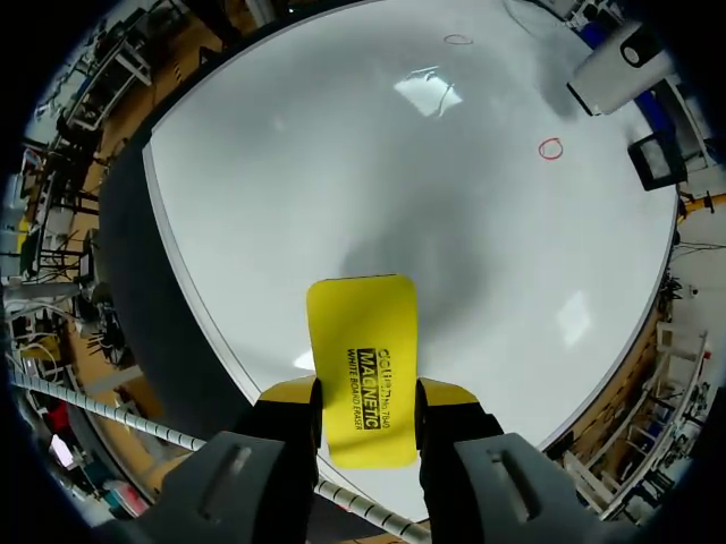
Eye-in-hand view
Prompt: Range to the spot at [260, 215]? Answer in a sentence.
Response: The estimated depth of the spot at [260, 215] from the camera is 164 mm.

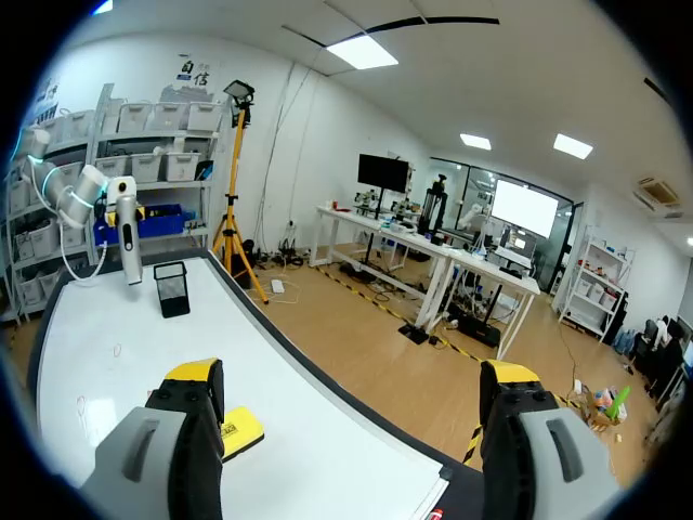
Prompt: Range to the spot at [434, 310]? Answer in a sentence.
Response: The estimated depth of the spot at [434, 310] from the camera is 1893 mm.

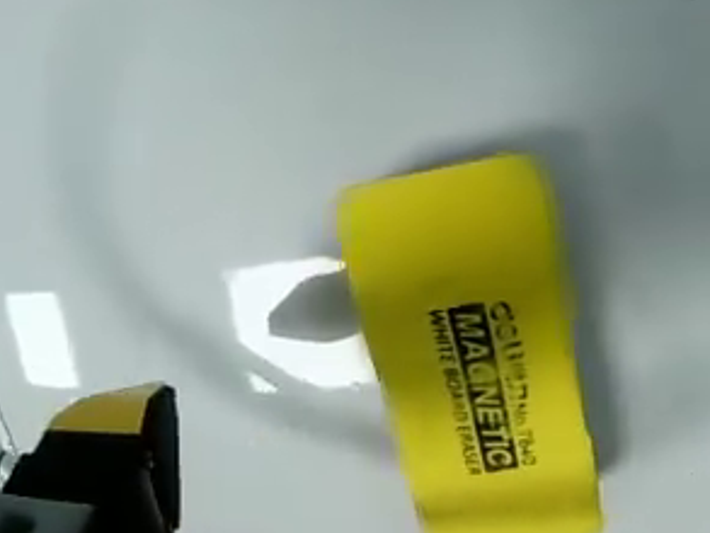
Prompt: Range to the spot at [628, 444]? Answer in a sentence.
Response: The estimated depth of the spot at [628, 444] from the camera is 136 mm.

